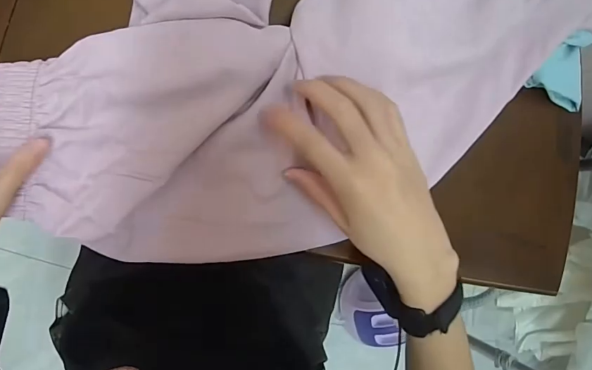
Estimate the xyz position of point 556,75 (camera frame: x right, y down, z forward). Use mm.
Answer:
(349, -137, 479)

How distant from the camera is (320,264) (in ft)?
1.980

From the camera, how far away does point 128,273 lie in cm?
50.1

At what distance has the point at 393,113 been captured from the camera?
0.326 metres

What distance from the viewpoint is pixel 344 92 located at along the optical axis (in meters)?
0.306

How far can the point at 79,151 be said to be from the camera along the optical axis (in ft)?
1.081

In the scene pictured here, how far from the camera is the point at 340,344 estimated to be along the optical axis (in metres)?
1.172

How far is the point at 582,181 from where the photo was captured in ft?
3.940

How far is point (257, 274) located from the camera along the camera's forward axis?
0.532m

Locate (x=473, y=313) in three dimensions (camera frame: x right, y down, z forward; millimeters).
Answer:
(628, 428, 1353)

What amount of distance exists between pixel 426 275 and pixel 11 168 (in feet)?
1.105

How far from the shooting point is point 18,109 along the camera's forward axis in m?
0.303

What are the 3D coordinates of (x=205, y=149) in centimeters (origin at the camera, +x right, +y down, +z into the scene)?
(-7.5, -3.0, 35.8)

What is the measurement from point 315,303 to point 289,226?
23.5cm
